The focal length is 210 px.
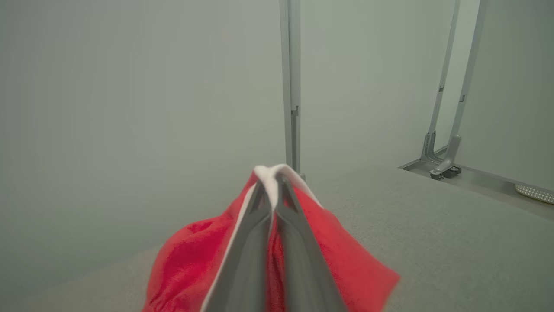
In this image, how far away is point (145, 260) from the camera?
0.32 metres

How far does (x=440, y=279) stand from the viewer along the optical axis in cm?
24.3

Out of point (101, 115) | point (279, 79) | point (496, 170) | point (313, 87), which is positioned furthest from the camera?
point (496, 170)

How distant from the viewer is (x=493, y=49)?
852 mm

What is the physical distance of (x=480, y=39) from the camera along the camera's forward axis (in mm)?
880

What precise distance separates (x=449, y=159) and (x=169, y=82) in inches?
51.82

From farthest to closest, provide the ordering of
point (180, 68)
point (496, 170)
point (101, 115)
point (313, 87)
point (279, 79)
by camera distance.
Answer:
point (496, 170) → point (313, 87) → point (279, 79) → point (180, 68) → point (101, 115)

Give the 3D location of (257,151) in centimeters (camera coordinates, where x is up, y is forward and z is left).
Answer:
(4.4, 66.7, 6.1)

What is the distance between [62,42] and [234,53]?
0.34 m

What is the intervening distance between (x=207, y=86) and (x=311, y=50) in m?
0.35

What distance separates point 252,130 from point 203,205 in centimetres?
26.4

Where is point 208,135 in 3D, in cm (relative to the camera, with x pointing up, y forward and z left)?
(7.9, 56.9, 18.2)

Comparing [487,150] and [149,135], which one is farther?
[487,150]

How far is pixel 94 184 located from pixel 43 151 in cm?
10.8

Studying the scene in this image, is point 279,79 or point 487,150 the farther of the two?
point 487,150

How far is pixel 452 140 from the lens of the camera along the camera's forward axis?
107.0cm

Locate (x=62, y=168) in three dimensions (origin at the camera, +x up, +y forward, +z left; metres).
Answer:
(-0.006, 0.422, 0.442)

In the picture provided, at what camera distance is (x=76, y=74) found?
39.1cm

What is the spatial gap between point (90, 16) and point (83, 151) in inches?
10.39

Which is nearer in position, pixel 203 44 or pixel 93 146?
pixel 93 146

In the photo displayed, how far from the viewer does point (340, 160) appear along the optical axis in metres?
0.89

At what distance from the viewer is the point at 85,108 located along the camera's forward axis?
41.5 cm

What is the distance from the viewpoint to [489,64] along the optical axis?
87.7cm
